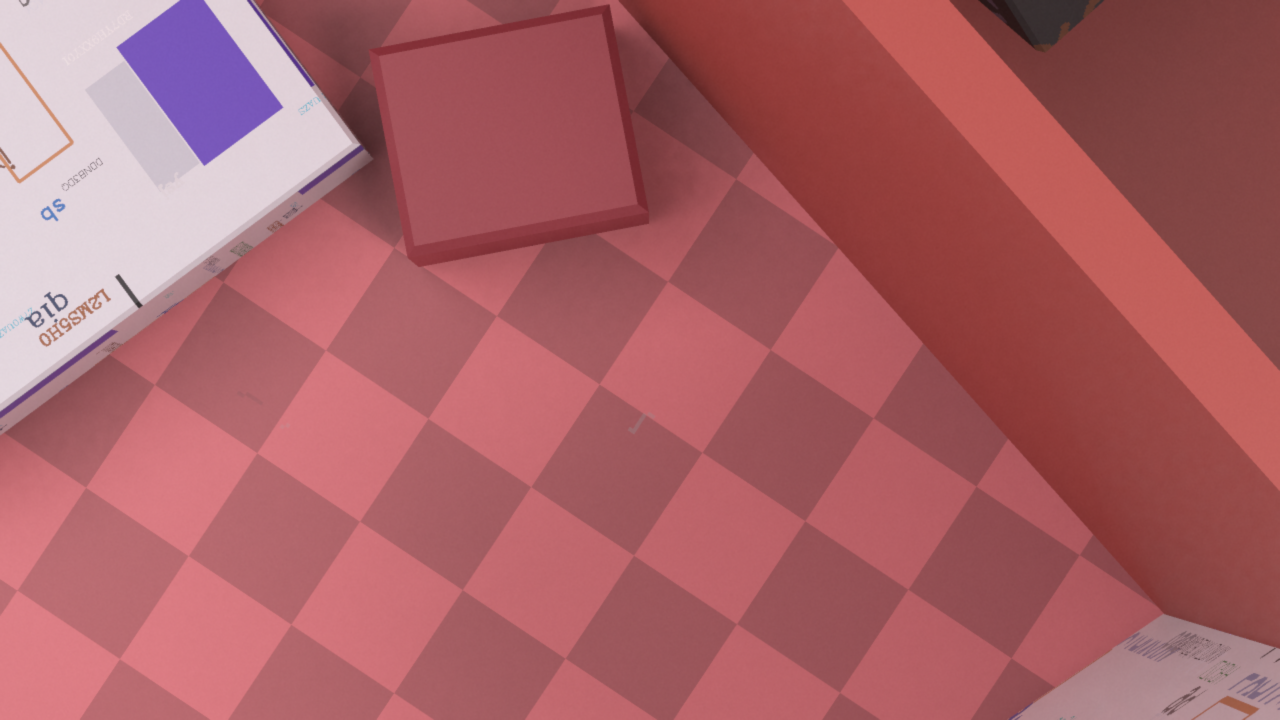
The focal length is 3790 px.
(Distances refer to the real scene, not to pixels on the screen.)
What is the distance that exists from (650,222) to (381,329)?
0.04 metres

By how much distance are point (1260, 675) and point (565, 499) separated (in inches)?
5.92

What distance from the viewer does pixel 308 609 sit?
58.9cm

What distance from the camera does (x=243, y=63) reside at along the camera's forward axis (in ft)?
1.84

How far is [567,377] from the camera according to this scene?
1.934 feet

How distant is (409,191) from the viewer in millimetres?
560

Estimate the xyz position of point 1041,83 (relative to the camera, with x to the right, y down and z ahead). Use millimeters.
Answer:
(62, -43, 587)

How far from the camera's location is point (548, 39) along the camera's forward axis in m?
0.56

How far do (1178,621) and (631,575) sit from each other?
0.09 m

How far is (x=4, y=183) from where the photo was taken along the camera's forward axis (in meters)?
0.56

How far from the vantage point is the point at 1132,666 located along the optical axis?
0.55 metres

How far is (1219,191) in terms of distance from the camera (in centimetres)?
58.7

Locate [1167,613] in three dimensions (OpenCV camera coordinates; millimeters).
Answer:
(81, 39, 582)

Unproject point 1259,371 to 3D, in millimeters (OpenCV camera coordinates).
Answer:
(60, 1, 369)

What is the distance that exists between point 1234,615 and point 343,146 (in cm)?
15.3

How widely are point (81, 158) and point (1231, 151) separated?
0.18 metres

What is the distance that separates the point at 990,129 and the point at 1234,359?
0.03 m

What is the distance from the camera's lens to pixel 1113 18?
0.59 meters
